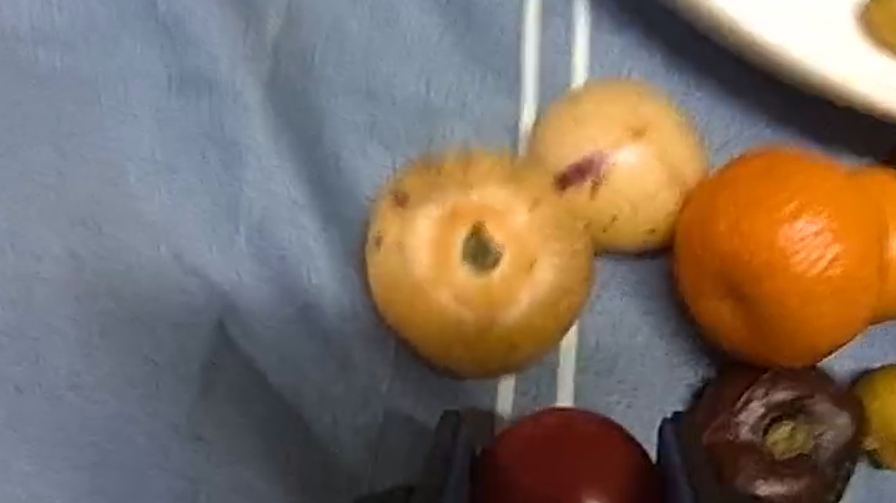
Operator: Please compare the tan round fruit near (476, 252) and the red tomato near (565, 494) and say which is nearer to the camera.
Robot: the red tomato
Operator: To pick up the tan round fruit near (476, 252), how wide is it across (centimetres)?
Robot: approx. 4.2 cm
